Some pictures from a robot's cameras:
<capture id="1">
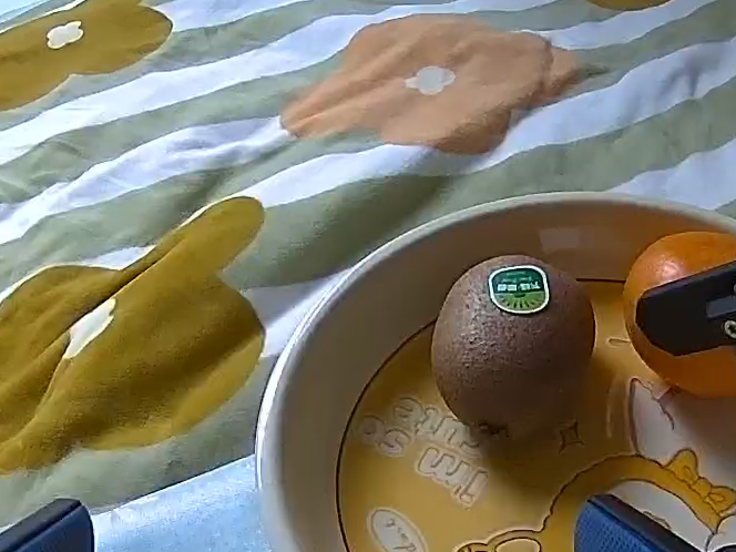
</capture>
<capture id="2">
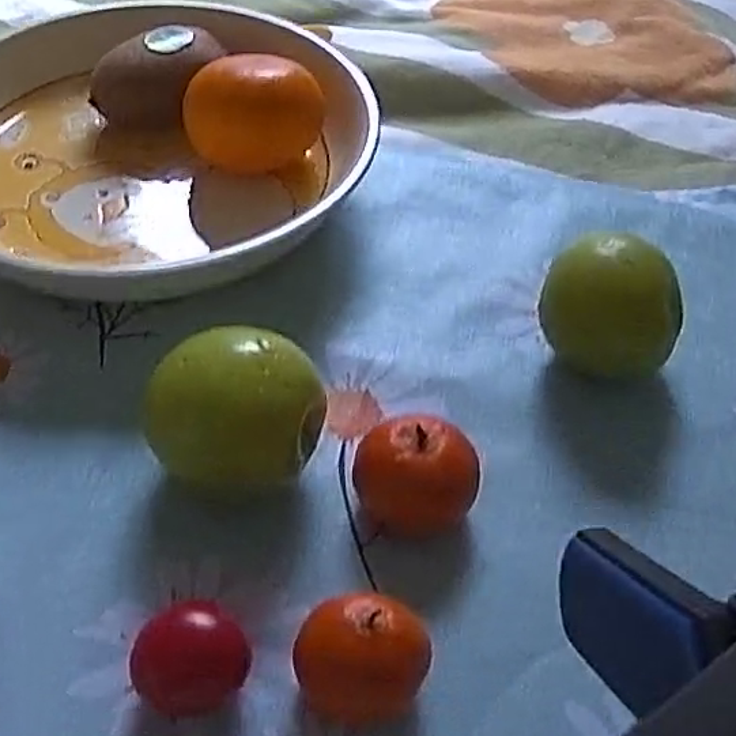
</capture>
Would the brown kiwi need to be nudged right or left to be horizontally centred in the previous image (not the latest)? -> left
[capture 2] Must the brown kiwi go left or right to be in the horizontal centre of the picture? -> right
